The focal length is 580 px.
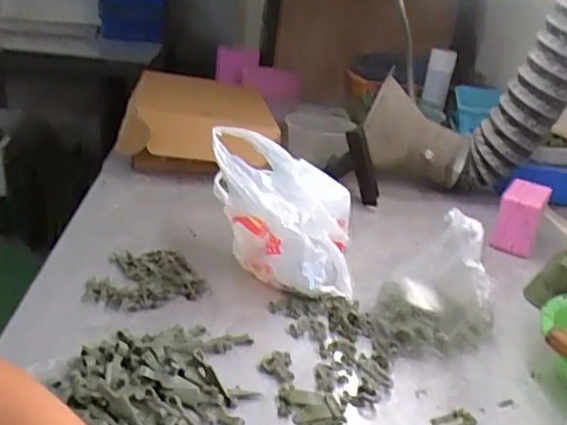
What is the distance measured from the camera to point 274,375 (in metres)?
0.573

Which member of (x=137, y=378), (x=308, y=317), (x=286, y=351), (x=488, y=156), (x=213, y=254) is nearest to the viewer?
(x=137, y=378)

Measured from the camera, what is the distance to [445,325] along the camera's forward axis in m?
0.633

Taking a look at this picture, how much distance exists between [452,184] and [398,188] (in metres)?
0.100

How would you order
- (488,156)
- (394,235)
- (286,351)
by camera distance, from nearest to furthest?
(286,351) → (394,235) → (488,156)

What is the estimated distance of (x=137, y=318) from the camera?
636 millimetres

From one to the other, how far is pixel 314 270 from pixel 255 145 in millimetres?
178

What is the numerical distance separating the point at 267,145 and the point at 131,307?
0.254 m

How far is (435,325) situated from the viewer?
0.637 meters

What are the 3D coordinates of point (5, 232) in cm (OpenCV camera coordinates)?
(-110.3, 7.8, 229.3)

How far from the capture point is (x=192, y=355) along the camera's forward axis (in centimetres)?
55.6

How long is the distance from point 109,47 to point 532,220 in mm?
2274

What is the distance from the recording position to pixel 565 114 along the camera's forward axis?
0.962 meters

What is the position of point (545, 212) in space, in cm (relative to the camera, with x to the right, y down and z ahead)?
(46.6, 0.1, 102.9)

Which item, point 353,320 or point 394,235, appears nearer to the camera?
point 353,320

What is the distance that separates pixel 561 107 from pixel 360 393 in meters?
0.632

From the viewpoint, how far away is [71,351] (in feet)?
1.861

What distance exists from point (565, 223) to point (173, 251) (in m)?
0.723

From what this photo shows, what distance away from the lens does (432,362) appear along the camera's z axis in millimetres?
619

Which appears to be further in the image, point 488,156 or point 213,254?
point 488,156

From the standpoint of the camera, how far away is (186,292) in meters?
0.689

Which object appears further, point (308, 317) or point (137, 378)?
point (308, 317)

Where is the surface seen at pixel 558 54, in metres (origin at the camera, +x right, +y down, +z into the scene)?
(0.406, -0.233, 0.852)
